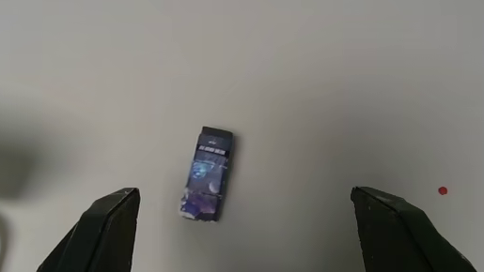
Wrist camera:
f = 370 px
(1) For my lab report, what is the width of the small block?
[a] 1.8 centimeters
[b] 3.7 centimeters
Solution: a
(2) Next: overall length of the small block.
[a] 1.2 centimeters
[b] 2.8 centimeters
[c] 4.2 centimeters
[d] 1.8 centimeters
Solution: c
